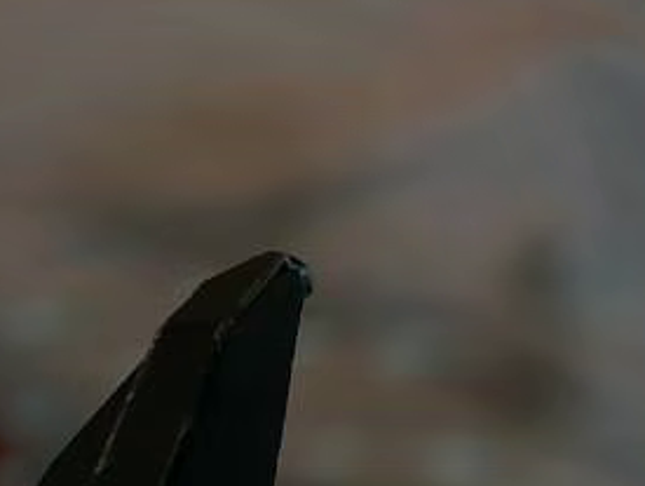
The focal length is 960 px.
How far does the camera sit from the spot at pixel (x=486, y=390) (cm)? Approximately 22.4 centimeters.
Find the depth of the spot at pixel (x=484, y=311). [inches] Approximately 8.7 inches.
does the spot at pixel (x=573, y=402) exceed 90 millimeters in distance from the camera Yes.
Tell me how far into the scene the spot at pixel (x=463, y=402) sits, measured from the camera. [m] Approximately 0.224 meters.
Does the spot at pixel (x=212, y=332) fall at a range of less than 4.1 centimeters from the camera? No.
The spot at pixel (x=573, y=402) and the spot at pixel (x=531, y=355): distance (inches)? Approximately 0.6 inches.
